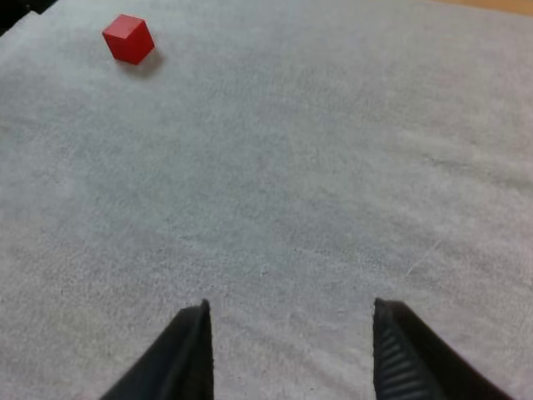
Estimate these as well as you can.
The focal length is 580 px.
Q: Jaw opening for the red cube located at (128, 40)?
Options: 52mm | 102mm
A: 52mm
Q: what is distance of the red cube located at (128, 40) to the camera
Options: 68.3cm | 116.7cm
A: 68.3cm
